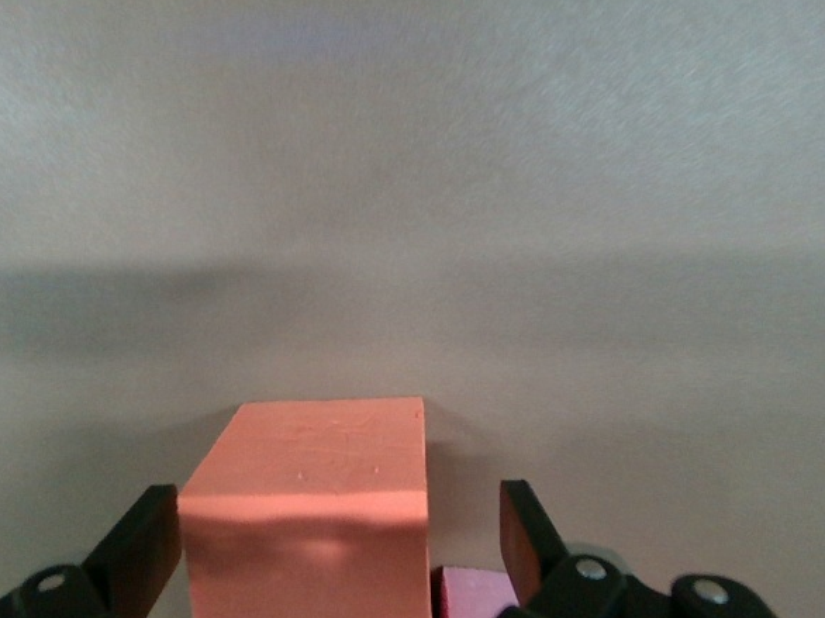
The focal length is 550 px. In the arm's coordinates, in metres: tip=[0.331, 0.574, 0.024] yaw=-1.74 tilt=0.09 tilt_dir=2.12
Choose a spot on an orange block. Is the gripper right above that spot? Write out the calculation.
Orange block: pixel (307, 507)
Going straight down, the gripper lands at: (341, 489)
Gap right in the image ≈ -0.003 m
Gap up in the image ≈ 0.016 m (measured parallel to the ground, though from here the point appears below the landing spot)
Image right, in the arm's axes = (cos(yaw), sin(yaw)) = (cos(-1.74), sin(-1.74)) = (-0.168, -0.986)
Image up, in the arm's axes = (-sin(yaw), cos(yaw)) = (0.986, -0.168)
Move = gap right × image right + gap up × image up = -0.003 × (-0.168, -0.986) + 0.016 × (0.986, -0.168) = (0.016, 0.000) m
New position = tip + move = (0.331, 0.574) + (0.016, 0.000) = (0.347, 0.574) m
Length of the move = √(0.016² + 0.000²) = 0.016 m
Lined up (within 0.02 m)? 0.016 < 0.02, so yes
